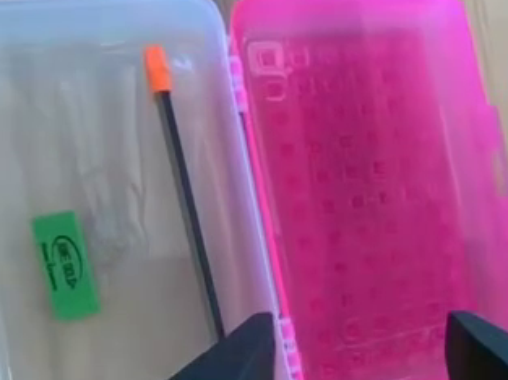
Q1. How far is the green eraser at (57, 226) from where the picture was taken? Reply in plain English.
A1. From where the picture was taken, the green eraser at (57, 226) is about 24.4 cm away.

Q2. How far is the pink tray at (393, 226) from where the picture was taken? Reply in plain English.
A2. From where the picture was taken, the pink tray at (393, 226) is about 30.1 cm away.

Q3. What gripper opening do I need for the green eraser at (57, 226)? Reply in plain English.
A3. The green eraser at (57, 226) is roughly 2.0 cm across.

